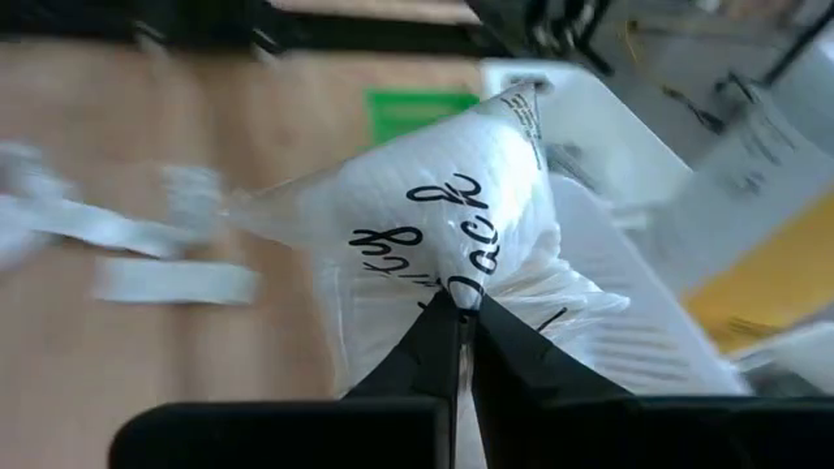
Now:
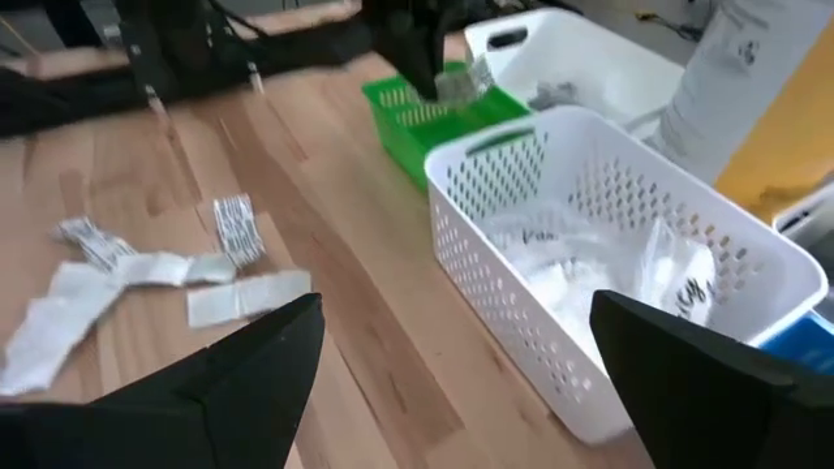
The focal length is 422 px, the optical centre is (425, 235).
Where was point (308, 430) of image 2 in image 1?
hidden
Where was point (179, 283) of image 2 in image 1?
[108, 247]
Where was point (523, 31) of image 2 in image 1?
[543, 81]
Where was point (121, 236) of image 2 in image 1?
[65, 176]
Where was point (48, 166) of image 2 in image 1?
[11, 77]
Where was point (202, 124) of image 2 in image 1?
[194, 81]
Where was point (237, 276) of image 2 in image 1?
[174, 255]
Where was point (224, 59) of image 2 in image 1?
[238, 21]
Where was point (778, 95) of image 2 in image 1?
[770, 235]
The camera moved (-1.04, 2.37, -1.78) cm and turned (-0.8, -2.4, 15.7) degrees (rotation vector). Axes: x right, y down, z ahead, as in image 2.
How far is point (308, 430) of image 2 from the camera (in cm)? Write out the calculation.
In image 1: hidden, so can't triangulate
Estimated depth ≈ 23.9 cm
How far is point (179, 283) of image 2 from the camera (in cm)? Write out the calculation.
In image 1: (108, 247)
Lens distortion: small
Without the rotation = (108, 247) rotated by (0.8, 2.4, -15.7) degrees = (149, 321)
Disparity in y = 321 - 283 = 38 px
Pixels from centre = 321 - 235 = 86 px
Depth = (focal length · move down - pixels from centre · move ahead) / disparity = (422 · 2.37 - 86 · (-1.78)) / 38 = (1000.14 - (-153.08)) / 38 = 1153.22 / 38 = 30.3 cm
